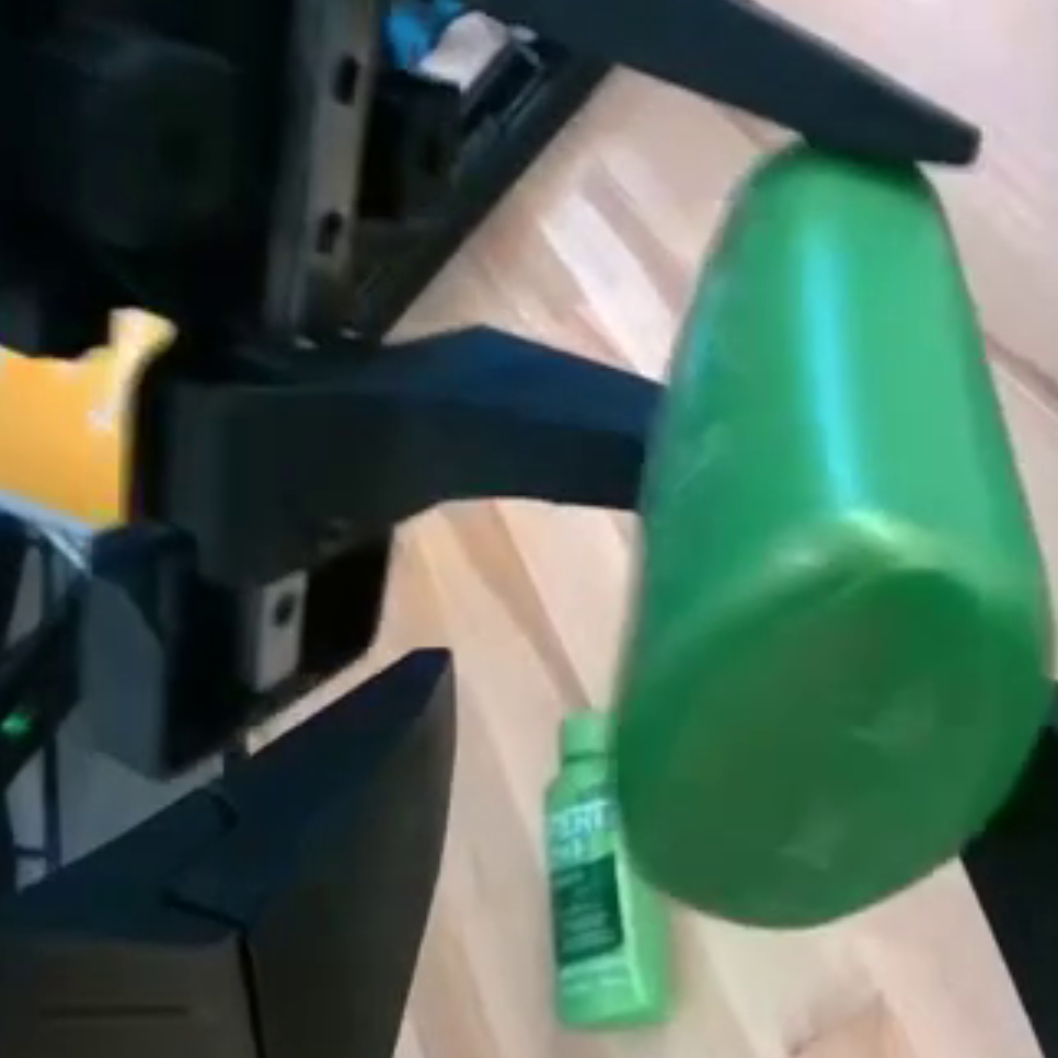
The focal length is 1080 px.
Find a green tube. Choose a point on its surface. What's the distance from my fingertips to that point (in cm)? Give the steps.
Where the fingertips would meet: at (717, 708), depth ≈ 10.9 cm
Green tube: at (832, 678), depth ≈ 7.0 cm
Forward = object depth − fingertip depth = 7.0 − 10.9 = -3.9 cm
Right of the fingertips ≈ 0.4 cm
Down from the fingertips ≈ -0.9 cm
Distance = √(forward² + right² + down²) = √((-3.9)² + 0.4² + (-0.9)²) = 4.0 cm
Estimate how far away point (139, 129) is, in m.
0.121
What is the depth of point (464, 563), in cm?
47.2
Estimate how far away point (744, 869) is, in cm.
8.0
